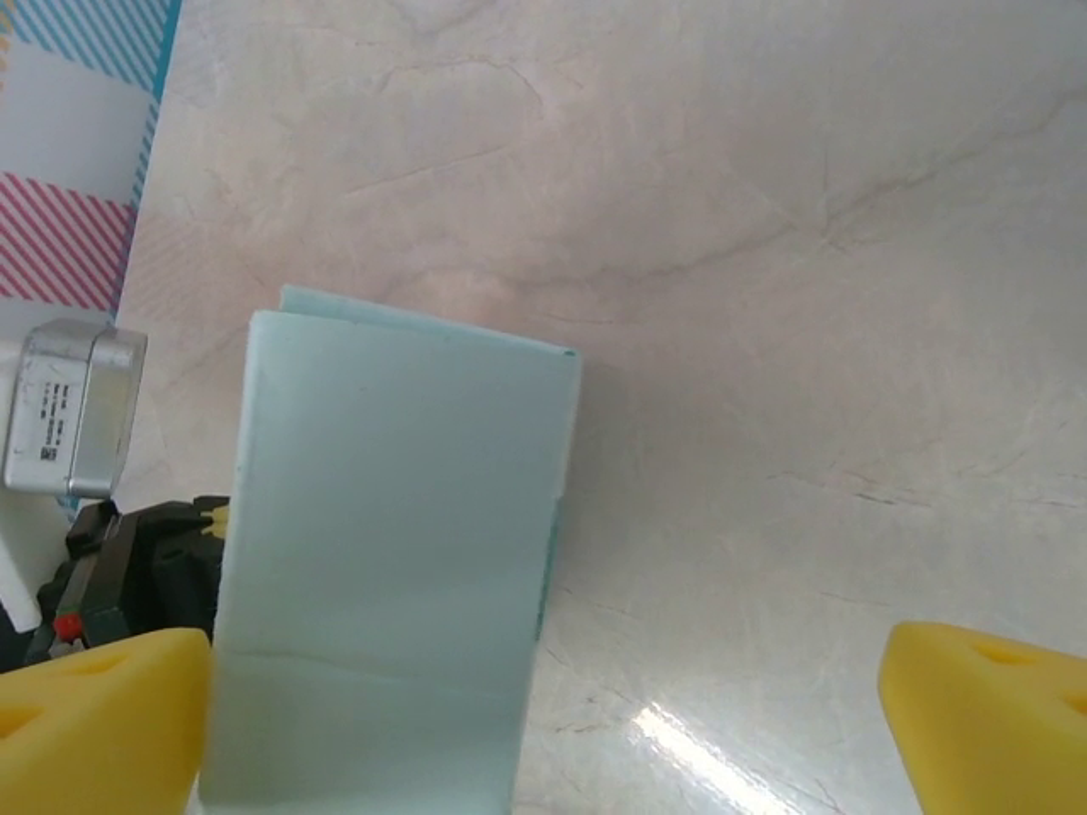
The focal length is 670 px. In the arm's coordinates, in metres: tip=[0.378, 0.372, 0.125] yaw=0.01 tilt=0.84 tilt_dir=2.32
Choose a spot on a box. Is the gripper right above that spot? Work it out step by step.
Box: pixel (393, 562)
Where the gripper would land: (546, 661)
Offset right in the picture ~ -0.012 m
Offset up in the picture ~ 0.014 m
Picture right, in the arm's axes = (cos(yaw), sin(yaw)) = (cos(0.01), sin(0.01)) = (1.000, 0.010)
Picture up, in the arm's axes = (-sin(yaw), cos(yaw)) = (-0.010, 1.000)
Move = offset right * picture right + offset up * picture up = -0.012 * (1.000, 0.010) + 0.014 * (-0.010, 1.000) = (-0.012, 0.014) m
Goal = tip + move = (0.378, 0.372) + (-0.012, 0.014) = (0.366, 0.386) m
Length of the move = sqrt((-0.012)**2 + 0.014**2) = 0.018 m
Lined up (within 0.02 m)? 0.018 < 0.02, so yes
